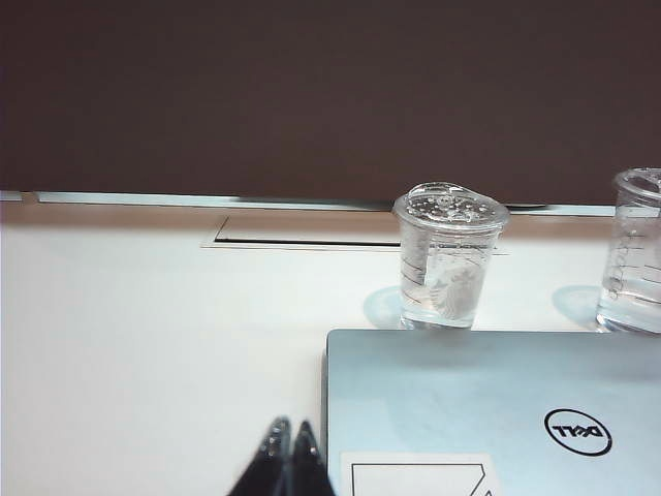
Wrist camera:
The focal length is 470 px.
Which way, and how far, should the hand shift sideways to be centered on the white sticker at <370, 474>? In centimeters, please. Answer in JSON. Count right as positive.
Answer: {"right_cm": 2.6}
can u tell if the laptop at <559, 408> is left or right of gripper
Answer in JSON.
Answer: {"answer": "right"}
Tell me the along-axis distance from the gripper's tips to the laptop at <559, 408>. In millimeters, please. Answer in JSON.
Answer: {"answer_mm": 168}
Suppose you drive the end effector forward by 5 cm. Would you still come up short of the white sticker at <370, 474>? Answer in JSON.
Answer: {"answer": true}
